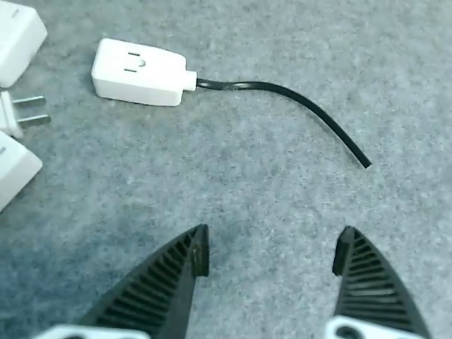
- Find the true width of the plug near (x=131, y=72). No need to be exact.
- Roughly 35mm.
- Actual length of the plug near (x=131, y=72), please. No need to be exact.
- Roughly 59mm.
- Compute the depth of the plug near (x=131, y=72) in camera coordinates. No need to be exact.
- Roughly 184mm.
